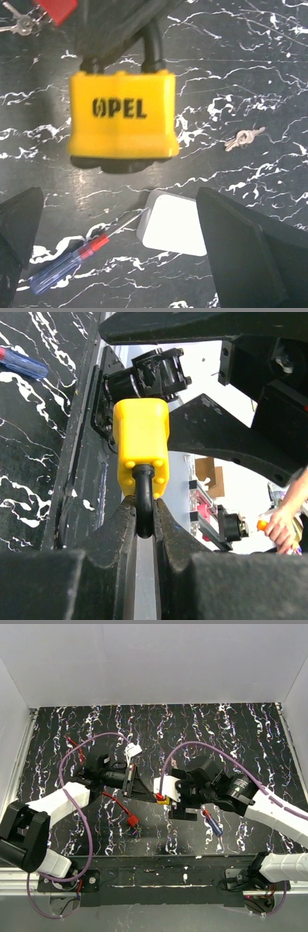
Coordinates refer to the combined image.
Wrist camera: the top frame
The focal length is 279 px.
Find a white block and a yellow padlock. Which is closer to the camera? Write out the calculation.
White block: pixel (173, 224), depth ≈ 35.0 cm
Yellow padlock: pixel (124, 114), depth ≈ 11.2 cm
Compare the depths: 11.2 < 35.0
Closer: yellow padlock
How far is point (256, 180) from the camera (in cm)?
41.4
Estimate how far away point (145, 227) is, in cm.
34.1
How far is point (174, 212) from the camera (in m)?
0.35
